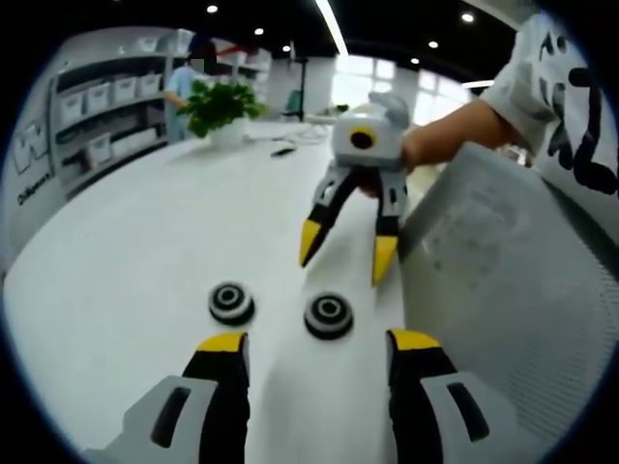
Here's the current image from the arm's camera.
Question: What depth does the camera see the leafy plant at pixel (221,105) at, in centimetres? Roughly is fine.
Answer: 58 centimetres.

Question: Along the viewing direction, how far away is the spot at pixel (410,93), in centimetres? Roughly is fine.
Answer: 358 centimetres.

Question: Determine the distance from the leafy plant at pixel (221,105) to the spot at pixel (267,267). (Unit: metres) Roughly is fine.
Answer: 0.69 metres.

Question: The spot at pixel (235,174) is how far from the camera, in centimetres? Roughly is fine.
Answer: 48 centimetres.

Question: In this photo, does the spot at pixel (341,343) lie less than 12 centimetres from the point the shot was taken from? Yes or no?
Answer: No.

